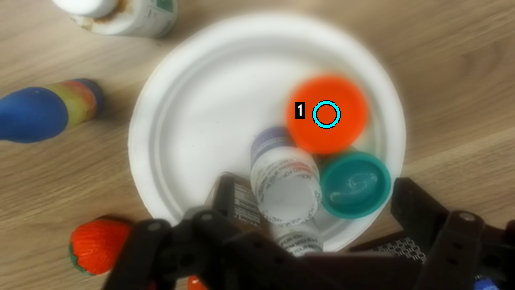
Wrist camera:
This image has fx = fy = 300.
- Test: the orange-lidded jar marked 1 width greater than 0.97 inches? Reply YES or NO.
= YES
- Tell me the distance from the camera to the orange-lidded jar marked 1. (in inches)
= 7.5
